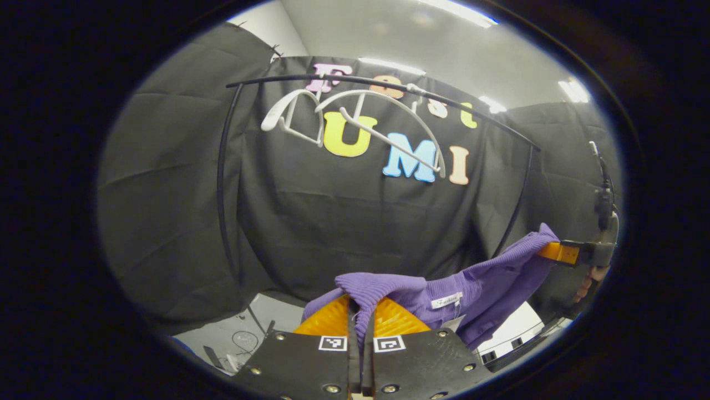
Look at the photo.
Of the surface at (x=274, y=196) and the surface at (x=433, y=225), the one farther from the camera is the surface at (x=433, y=225).
The estimated depth of the surface at (x=286, y=279) from the camera is one thousand twenty-seven millimetres.
The surface at (x=401, y=125) is at a depth of one thousand seventy-one millimetres.
The distance from the camera to the surface at (x=399, y=254) is one thousand ninety-three millimetres.
